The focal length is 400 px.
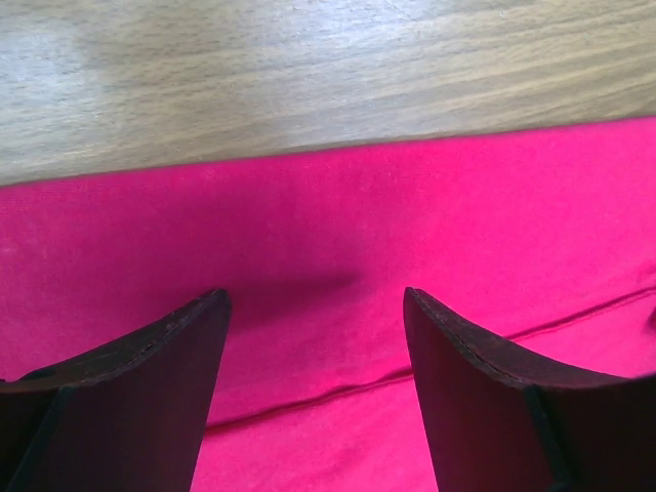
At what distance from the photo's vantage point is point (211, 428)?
174 mm

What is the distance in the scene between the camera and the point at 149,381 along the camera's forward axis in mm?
84

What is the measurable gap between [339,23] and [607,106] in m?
0.137

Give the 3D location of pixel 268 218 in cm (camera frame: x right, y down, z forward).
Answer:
(-2.3, -1.2, 14.5)

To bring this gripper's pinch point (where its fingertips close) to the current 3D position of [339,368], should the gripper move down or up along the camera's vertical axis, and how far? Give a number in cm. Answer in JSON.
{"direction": "down", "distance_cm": 3.6}

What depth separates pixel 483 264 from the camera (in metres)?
0.190

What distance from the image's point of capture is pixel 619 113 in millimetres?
188

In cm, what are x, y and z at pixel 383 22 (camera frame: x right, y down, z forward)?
(1.8, -7.8, 13.5)

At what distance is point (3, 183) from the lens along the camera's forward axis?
0.115m

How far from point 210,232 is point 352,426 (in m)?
0.125

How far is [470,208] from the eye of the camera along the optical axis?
175mm

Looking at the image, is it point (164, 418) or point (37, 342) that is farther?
point (37, 342)

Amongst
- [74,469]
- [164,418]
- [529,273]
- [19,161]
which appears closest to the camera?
[74,469]

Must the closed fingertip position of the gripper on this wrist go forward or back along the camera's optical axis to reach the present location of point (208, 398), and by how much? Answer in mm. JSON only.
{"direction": "back", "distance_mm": 27}

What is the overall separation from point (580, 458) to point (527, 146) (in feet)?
0.502

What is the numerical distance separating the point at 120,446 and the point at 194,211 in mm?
79

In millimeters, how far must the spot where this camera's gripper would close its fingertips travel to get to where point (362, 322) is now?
35

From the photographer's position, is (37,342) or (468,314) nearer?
(37,342)

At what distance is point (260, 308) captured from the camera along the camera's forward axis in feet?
0.521

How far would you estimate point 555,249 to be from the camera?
0.672 feet

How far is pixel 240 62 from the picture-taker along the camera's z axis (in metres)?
0.124

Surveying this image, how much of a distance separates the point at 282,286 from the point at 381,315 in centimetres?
4.8

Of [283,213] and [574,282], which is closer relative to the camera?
[283,213]

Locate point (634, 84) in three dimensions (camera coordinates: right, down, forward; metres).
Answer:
(0.142, -0.078, 0.185)

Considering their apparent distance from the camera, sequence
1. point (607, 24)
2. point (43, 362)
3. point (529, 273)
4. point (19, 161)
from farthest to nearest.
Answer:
point (529, 273), point (607, 24), point (43, 362), point (19, 161)

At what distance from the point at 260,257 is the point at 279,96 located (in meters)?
0.057

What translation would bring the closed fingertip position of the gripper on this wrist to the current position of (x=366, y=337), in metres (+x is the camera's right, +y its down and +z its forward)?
(0.022, 0.022, 0.028)
